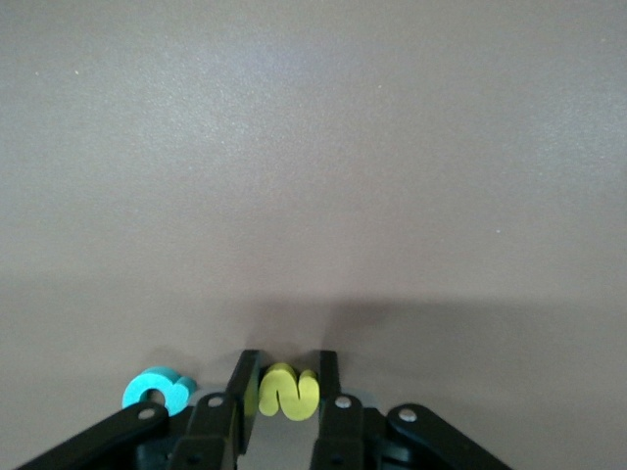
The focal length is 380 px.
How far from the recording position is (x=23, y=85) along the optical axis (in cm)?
15.3

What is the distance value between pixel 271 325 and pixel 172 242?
0.053 m

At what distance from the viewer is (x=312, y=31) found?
15.2 centimetres

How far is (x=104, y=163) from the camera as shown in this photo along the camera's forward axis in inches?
6.09

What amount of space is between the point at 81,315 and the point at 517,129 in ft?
0.645

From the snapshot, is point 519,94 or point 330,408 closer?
point 330,408

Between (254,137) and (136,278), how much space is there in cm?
7.6

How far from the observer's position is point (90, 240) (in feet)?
0.513

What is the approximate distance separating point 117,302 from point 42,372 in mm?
45

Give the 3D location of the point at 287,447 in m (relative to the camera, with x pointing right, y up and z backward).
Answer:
(-0.012, -0.090, -0.160)

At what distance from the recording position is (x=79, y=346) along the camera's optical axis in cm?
15.8

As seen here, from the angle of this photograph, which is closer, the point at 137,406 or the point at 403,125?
the point at 137,406

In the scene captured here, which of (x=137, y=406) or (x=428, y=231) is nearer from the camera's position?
(x=137, y=406)

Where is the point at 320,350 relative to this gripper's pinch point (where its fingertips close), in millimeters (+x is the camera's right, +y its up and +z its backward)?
(13, 12, 6)

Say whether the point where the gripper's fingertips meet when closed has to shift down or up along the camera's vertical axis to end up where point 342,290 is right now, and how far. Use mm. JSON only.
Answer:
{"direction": "up", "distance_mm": 38}

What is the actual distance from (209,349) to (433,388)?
96mm

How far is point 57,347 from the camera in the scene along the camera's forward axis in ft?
0.520

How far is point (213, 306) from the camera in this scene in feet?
0.516

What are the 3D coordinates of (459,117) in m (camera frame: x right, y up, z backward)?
(0.059, 0.049, -0.153)

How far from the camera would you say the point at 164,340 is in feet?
0.518

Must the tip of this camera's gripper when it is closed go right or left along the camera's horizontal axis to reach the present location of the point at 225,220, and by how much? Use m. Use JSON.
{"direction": "left", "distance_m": 0.026}

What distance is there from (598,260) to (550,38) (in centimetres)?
9.3

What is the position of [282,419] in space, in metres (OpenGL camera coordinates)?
(-0.014, -0.077, -0.159)

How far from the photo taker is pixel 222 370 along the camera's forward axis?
15.8cm

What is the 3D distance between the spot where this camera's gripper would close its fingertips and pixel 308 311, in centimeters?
3.0
